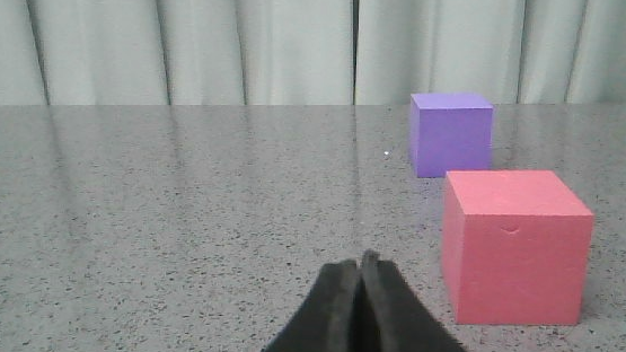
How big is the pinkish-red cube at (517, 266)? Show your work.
Actual span: about 8.0 cm
Endpoints: (517, 170), (517, 323)
Apparent span = 323 - 170 = 153 px
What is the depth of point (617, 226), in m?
0.379
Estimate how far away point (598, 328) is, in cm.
27.2
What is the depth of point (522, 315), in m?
0.273
